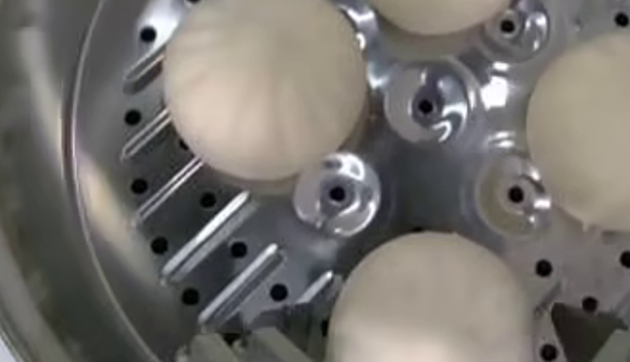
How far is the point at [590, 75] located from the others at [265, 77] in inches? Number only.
4.5
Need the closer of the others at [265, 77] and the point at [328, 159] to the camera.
others at [265, 77]
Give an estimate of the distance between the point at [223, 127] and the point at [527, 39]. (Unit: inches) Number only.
5.3
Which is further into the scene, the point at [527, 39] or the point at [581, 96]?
point at [527, 39]
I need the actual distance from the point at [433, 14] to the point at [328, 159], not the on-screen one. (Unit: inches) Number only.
2.8
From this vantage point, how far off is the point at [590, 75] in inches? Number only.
8.3
